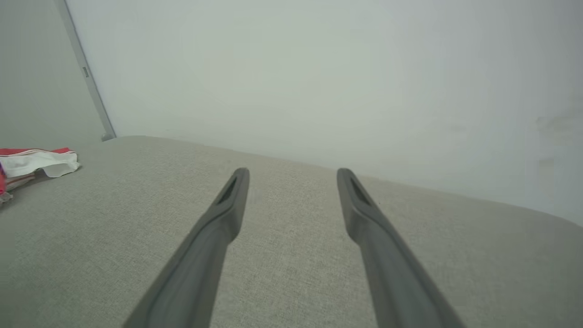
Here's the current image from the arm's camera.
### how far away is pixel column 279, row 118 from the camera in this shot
65.9 cm

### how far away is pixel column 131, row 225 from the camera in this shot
31.2 cm

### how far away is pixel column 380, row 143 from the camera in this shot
58.9 cm

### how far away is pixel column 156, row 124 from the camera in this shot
85.7 cm

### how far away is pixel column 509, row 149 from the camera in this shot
48.8 cm

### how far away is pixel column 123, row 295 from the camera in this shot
23.1 cm

